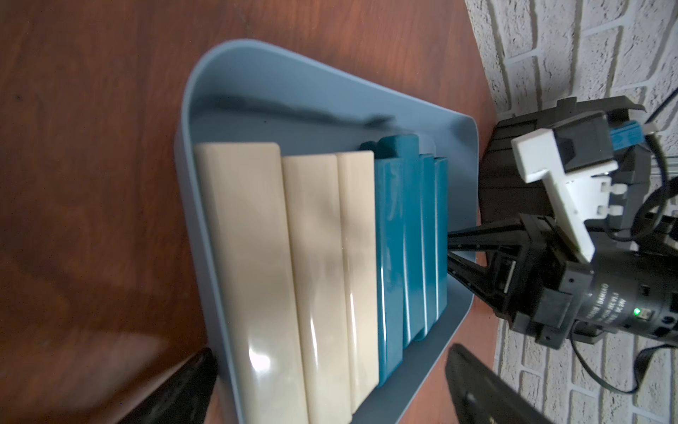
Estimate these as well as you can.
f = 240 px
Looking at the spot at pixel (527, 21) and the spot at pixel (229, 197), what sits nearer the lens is the spot at pixel (229, 197).
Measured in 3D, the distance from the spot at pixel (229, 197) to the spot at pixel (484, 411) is 4 in.
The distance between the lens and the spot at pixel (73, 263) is 3 in.
